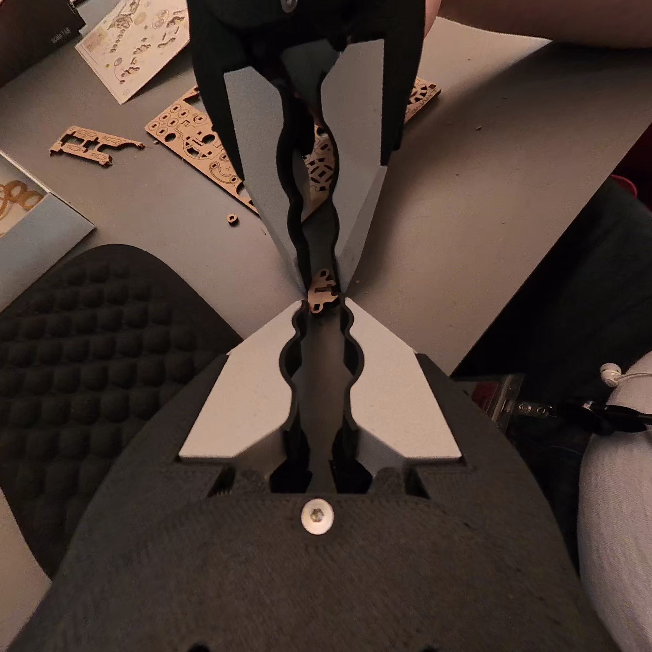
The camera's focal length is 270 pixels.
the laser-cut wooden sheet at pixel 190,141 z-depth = 8.7 in.
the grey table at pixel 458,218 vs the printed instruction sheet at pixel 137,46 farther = The printed instruction sheet.
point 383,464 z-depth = 2.6 in.
